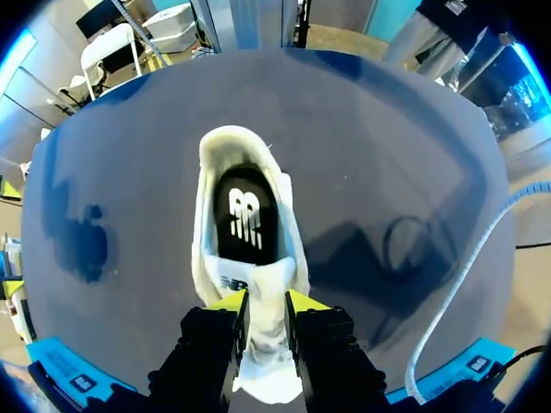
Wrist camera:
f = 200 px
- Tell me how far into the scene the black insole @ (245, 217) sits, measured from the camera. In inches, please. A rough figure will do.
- About 6 inches from the camera.
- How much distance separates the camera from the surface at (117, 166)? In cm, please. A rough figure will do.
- Approximately 24 centimetres.
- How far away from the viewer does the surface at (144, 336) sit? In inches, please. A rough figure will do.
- Maybe 8 inches.
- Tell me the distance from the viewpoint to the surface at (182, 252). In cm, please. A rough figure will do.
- Looks like 22 centimetres.
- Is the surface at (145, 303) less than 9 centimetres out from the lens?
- No.
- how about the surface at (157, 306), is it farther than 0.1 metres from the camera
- Yes.
